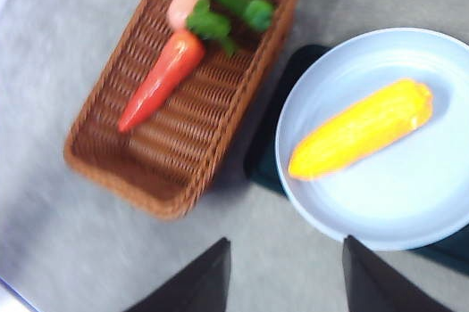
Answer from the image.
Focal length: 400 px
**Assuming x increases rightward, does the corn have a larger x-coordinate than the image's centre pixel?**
Yes.

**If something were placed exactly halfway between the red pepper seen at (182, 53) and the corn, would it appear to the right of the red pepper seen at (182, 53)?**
Yes.

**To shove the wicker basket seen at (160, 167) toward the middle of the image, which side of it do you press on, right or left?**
Left.

